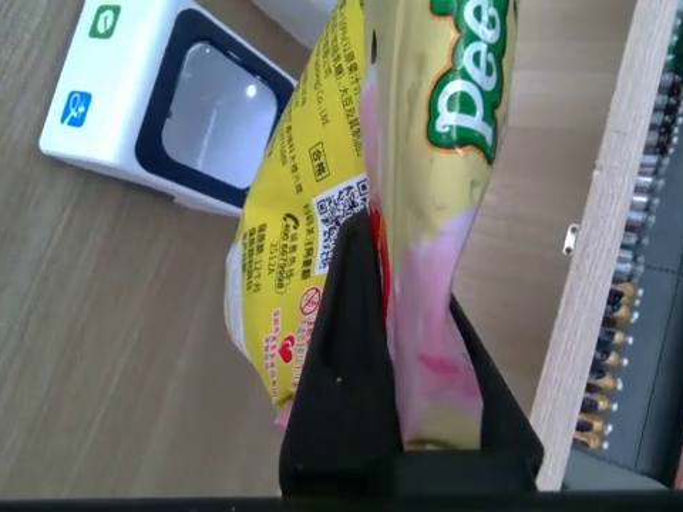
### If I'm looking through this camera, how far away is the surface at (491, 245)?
48.3 centimeters.

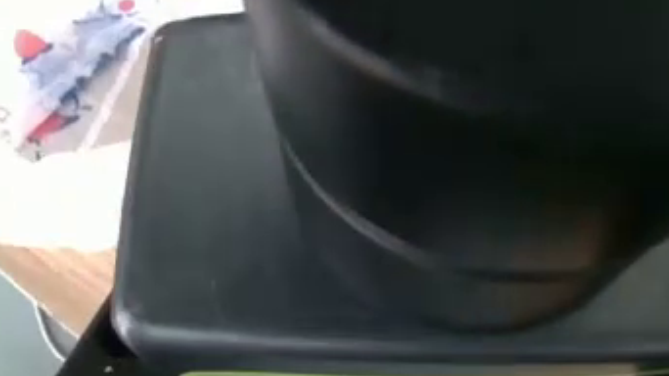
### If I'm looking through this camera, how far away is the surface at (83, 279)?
41.2 centimeters.

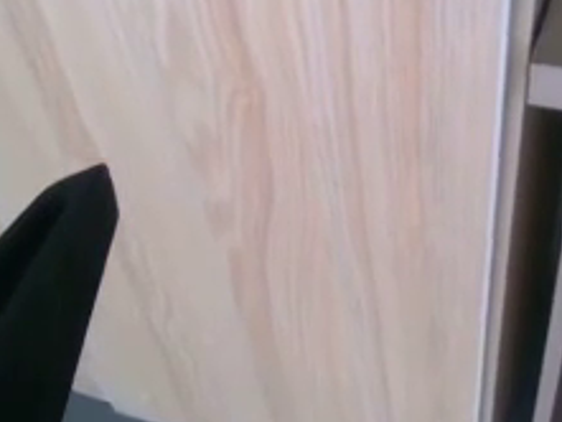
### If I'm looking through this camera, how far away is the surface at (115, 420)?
111.6 centimeters.

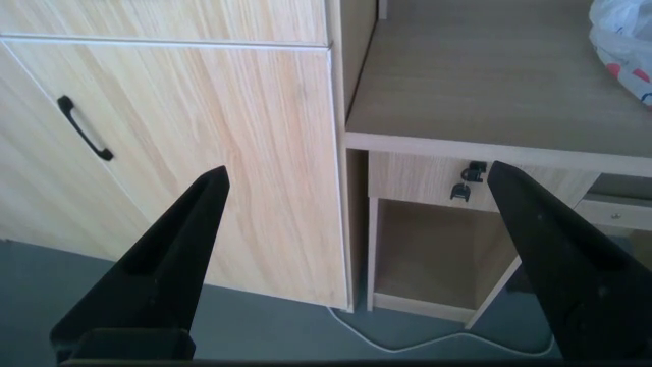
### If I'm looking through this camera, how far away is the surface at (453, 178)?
46.2 centimeters.

